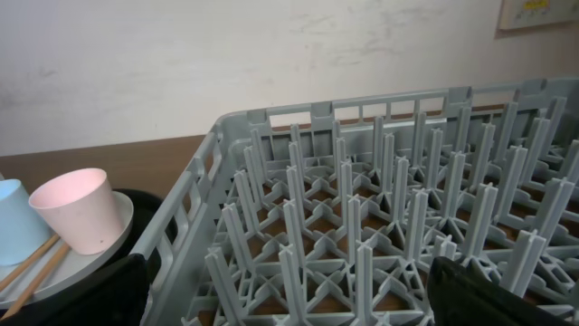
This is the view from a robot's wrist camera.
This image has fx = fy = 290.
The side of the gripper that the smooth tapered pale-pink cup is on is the left.
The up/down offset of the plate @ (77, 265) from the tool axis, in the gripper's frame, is 0.182 m down.
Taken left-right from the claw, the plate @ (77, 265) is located 0.248 m to the left.
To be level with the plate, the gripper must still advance 0.187 m.
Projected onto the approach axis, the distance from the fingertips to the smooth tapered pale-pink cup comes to 0.179 m.
